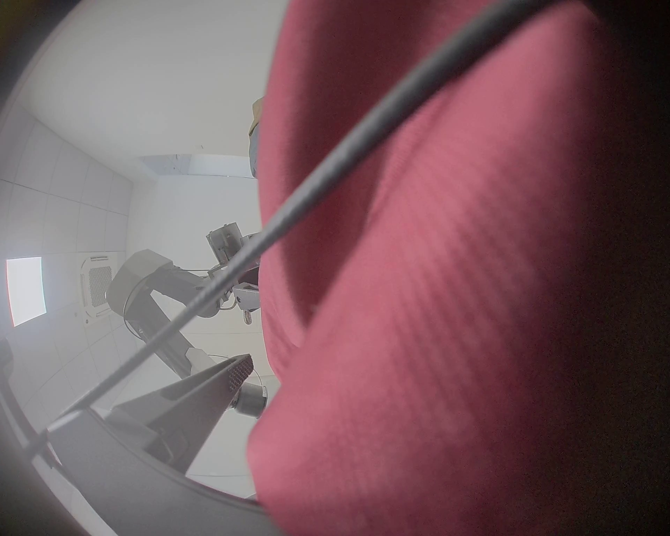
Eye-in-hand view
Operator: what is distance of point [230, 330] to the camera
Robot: 238.2 cm.
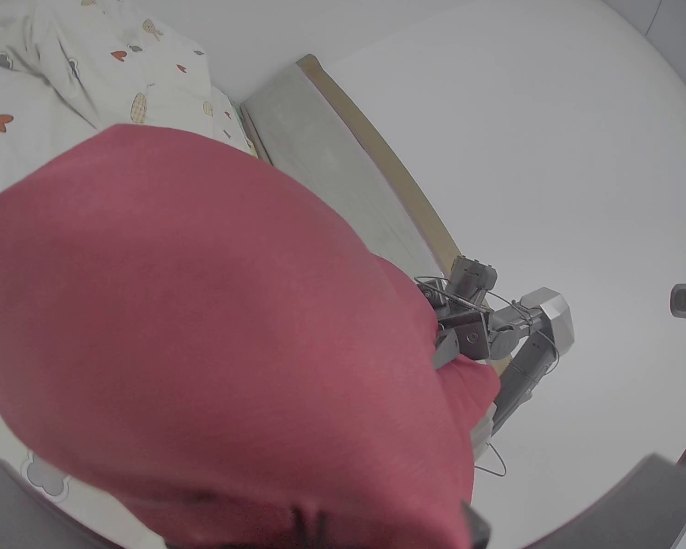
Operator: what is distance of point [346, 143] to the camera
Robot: 71.1 cm.
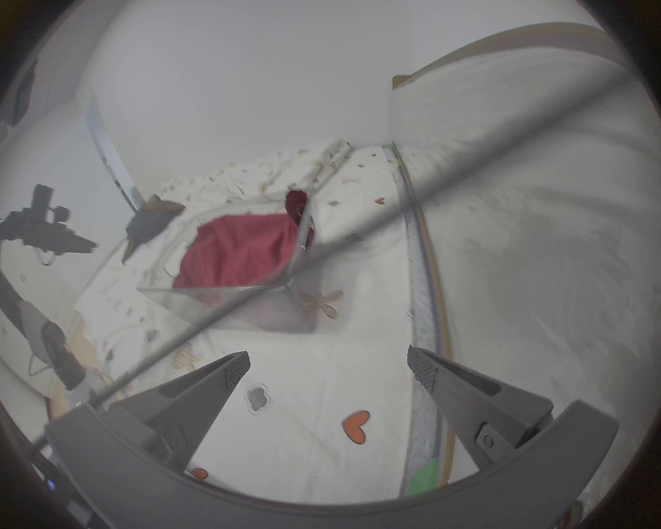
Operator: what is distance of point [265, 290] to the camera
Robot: 17.6 cm.
